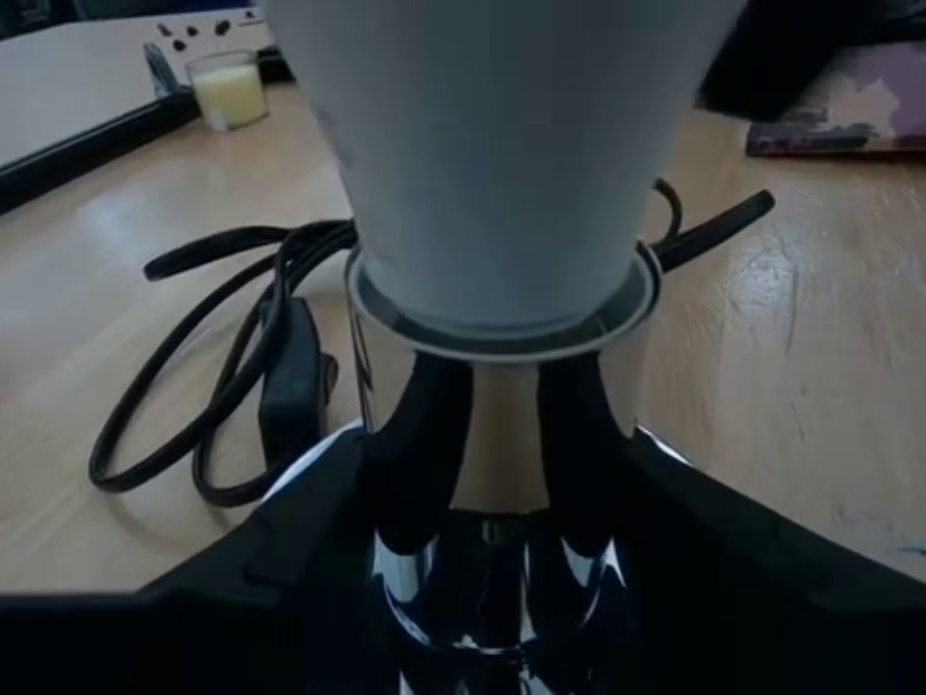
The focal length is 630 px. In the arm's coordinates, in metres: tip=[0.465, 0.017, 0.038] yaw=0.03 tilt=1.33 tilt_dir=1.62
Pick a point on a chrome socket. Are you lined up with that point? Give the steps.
Chrome socket: pixel (490, 454)
Spot straight below the gripper: (495, 598)
Error right in the picture ~ -0.001 m
Error up in the picture ~ -0.020 m, after correcting for the viewing angle (in raw pixels, the point is above the landing spot)
Picture right, in the arm's axes = (cos(yaw), sin(yaw)) = (cos(0.03), sin(0.03)) = (1.000, 0.030)
Picture up, in the arm's axes = (-sin(yaw), cos(yaw)) = (-0.030, 1.000)
Move = error right * picture right + error up * picture up = -0.001 * (1.000, 0.030) + (-0.020) * (-0.030, 1.000) = (0.000, -0.020) m
Goal = tip + move = (0.465, 0.017) + (0.000, -0.020) = (0.465, -0.003) m
Length of the move = sqrt(0.000**2 + (-0.020)**2) = 0.02000 m
Lined up (within 0.02 m)? 0.02000 >= 0.02, so no
